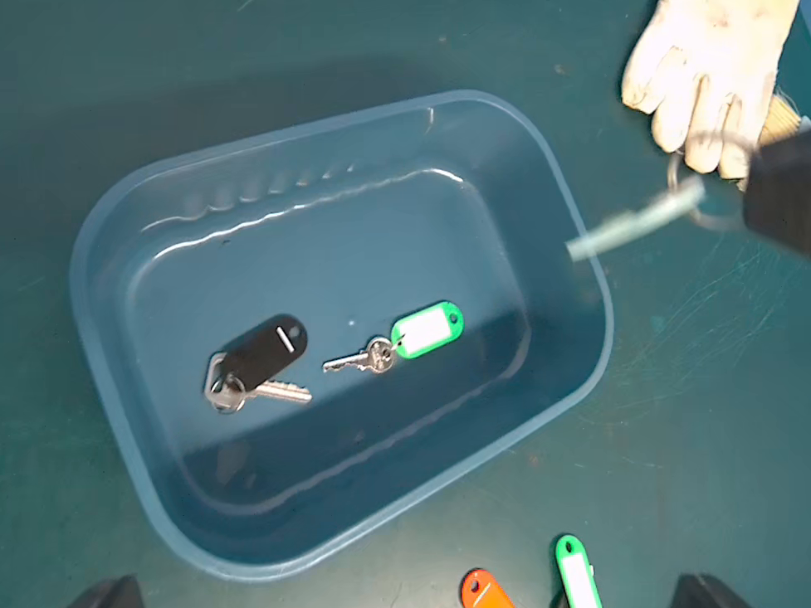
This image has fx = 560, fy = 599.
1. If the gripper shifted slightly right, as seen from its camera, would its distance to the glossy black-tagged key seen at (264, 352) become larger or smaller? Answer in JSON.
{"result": "larger"}
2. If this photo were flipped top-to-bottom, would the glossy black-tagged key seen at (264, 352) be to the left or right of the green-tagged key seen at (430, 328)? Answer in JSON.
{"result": "left"}
